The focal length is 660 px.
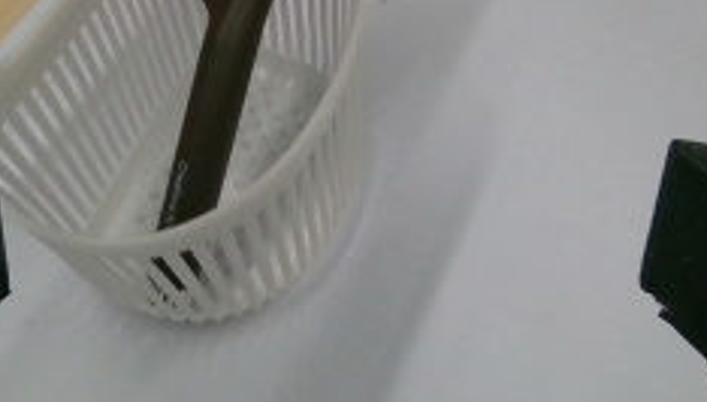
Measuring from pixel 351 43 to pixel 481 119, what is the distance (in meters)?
0.112

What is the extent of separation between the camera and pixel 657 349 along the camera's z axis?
0.233 m

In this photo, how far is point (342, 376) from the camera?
0.745 feet

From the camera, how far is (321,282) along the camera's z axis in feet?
0.799

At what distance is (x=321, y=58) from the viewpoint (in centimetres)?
26.2

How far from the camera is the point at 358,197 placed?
0.260m

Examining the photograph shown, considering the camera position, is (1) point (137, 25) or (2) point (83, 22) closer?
(2) point (83, 22)

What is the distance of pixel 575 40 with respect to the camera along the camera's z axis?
0.298m

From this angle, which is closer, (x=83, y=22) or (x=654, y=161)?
(x=83, y=22)

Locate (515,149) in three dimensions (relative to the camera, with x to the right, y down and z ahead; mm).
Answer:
(64, -21, 271)

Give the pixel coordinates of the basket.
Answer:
(315,173)

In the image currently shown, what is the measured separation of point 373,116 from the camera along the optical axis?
0.280m

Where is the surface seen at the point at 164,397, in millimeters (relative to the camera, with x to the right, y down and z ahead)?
(-65, 67, 223)

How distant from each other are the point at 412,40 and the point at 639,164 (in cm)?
10.7

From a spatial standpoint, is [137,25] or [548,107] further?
[548,107]

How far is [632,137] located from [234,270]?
0.173 m

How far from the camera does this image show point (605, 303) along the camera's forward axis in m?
0.240

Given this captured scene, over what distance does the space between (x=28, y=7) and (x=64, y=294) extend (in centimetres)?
18.6
